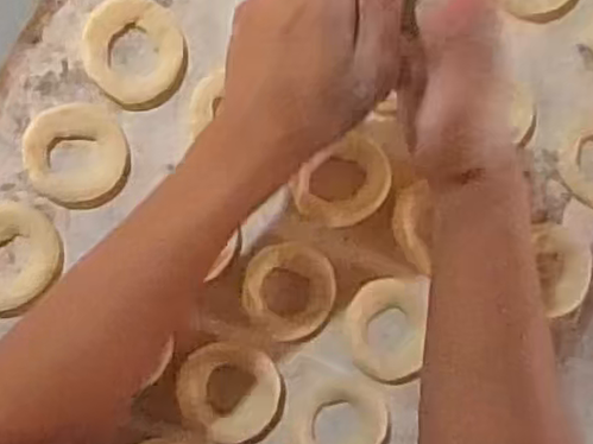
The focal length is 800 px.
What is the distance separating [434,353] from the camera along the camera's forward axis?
1.503 ft

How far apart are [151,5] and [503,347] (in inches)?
12.07

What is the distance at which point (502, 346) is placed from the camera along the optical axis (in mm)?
429

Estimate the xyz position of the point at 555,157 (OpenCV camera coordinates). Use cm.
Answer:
(17.8, -4.5, 59.4)

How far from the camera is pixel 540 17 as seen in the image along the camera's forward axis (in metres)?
0.593

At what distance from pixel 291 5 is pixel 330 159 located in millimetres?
178

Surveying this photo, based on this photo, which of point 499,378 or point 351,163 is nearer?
point 499,378

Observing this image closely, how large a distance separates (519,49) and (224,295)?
0.268 meters

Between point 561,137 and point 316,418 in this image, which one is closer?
point 316,418

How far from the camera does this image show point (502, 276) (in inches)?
16.59

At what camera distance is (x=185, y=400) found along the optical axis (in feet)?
1.676

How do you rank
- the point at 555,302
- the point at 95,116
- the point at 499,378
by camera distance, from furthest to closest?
1. the point at 555,302
2. the point at 95,116
3. the point at 499,378

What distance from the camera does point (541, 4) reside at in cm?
59.2

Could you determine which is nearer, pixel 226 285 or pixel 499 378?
pixel 499 378

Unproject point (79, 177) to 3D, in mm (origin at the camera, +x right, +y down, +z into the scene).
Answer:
(-142, -29, 508)

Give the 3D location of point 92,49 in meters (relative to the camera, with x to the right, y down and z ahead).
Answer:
(-0.133, -0.113, 0.506)

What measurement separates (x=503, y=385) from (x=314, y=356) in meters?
0.144

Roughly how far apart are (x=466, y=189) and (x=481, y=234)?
0.024 m

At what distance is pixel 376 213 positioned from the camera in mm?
553

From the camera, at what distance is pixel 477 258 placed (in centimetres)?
42.3

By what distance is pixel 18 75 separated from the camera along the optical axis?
0.506m

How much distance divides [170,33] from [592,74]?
0.987 ft

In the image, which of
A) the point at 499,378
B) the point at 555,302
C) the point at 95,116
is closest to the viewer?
the point at 499,378
